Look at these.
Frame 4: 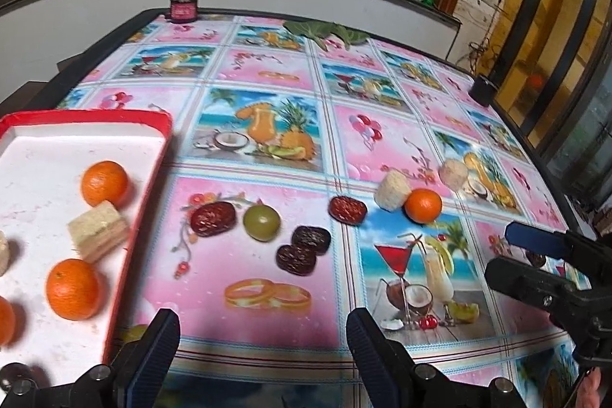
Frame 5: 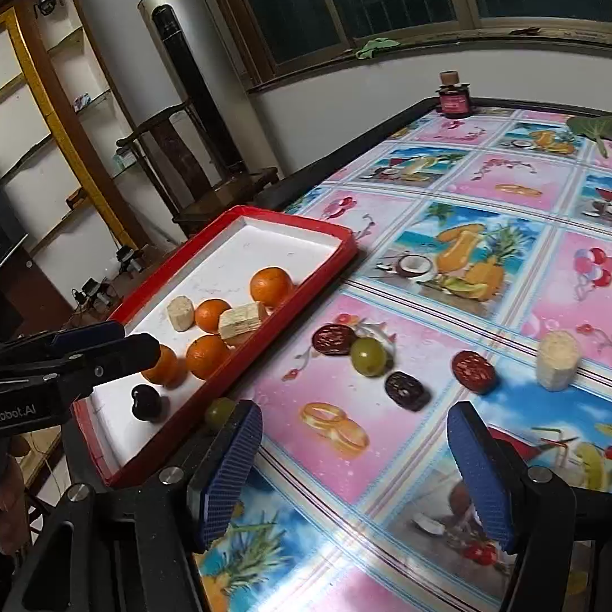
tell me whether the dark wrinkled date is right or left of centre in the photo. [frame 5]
right

